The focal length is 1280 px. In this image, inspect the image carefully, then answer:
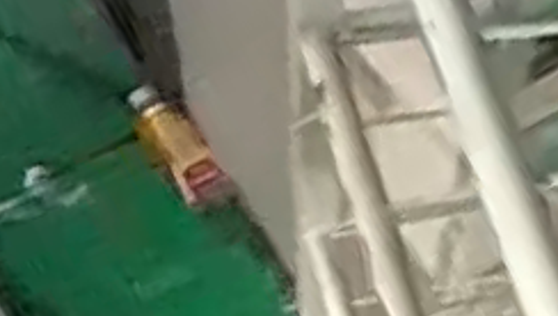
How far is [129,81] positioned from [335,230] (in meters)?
0.785

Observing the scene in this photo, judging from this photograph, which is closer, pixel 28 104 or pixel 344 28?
pixel 344 28

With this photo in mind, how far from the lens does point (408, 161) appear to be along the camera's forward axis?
87.8cm

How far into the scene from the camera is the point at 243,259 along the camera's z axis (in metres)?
1.616

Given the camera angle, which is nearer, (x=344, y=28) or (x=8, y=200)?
(x=344, y=28)

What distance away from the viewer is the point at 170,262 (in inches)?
63.79

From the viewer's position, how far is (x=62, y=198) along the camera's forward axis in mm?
1624

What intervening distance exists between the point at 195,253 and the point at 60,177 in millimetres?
193

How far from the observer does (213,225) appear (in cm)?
161.7

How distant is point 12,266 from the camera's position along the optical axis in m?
1.610

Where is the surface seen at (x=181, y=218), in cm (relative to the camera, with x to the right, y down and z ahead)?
(-12.1, 7.6, 161.3)

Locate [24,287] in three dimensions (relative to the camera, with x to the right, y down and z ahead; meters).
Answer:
(-0.317, 0.161, 1.612)

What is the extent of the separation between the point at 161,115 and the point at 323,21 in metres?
0.964

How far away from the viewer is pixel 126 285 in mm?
1615

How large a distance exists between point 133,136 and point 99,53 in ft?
0.360

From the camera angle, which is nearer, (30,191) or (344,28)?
(344,28)

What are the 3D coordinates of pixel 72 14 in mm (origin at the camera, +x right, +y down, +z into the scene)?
(-252, -174, 1592)

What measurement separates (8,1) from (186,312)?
439 mm

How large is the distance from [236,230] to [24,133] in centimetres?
28.9

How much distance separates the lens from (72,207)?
1621 millimetres

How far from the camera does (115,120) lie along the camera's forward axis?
1.623 meters
